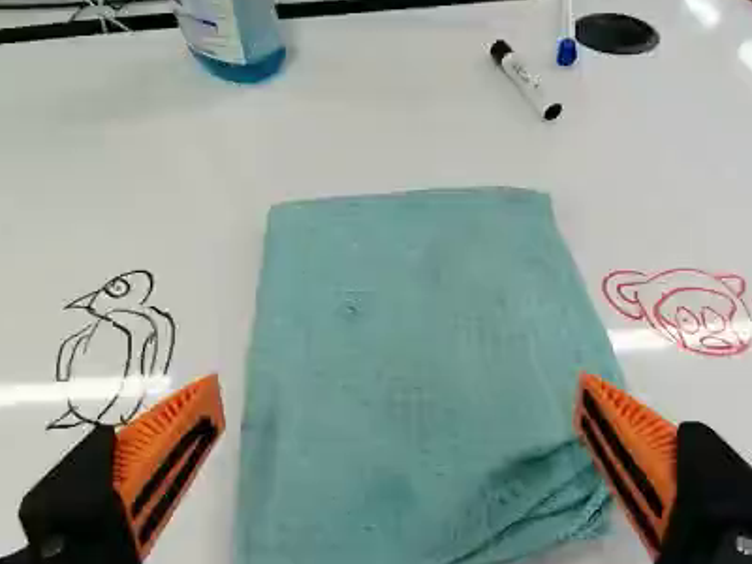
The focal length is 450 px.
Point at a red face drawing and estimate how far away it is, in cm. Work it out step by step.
Location: (696, 307)
Endpoints: (621, 313), (749, 313)
Size in pixels = 749 - 621 = 128 px
Physical size ≈ 8.0 cm
Distance = focal length * physical size / size in pixels = 450 * 8.0 / 128 = 28.1 cm
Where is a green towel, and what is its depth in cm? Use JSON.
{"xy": [427, 326], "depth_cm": 25.9}
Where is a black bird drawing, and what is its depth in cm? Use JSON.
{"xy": [119, 352], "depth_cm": 27.2}
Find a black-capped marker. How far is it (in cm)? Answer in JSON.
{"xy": [502, 53], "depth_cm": 43.5}
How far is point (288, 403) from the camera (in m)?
0.23
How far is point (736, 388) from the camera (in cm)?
24.9
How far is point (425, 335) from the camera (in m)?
0.26
